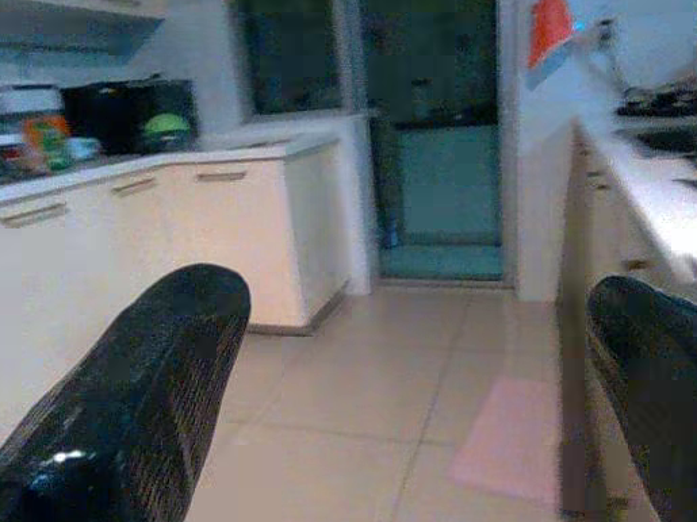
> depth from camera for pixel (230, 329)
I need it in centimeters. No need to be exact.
Around 9 centimeters.
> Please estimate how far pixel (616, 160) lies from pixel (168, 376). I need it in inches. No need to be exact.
~41 inches
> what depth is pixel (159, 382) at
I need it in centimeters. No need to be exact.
Pixel (159, 382) sits about 7 centimeters away.
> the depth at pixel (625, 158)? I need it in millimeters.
Somewhere near 975 millimeters.
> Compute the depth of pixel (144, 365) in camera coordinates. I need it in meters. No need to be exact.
0.07 meters from the camera.
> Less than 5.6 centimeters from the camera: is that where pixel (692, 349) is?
No
